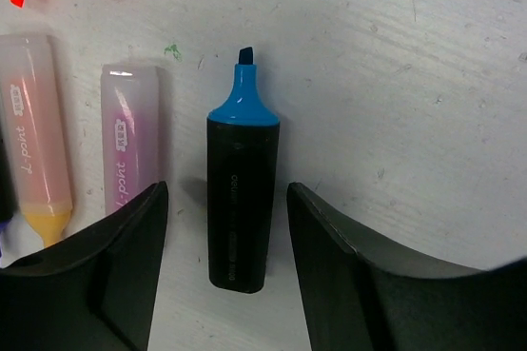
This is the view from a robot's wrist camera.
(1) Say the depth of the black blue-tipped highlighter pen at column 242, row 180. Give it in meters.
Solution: 0.140 meters.
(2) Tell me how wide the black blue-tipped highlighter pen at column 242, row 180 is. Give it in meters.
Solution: 0.026 meters.
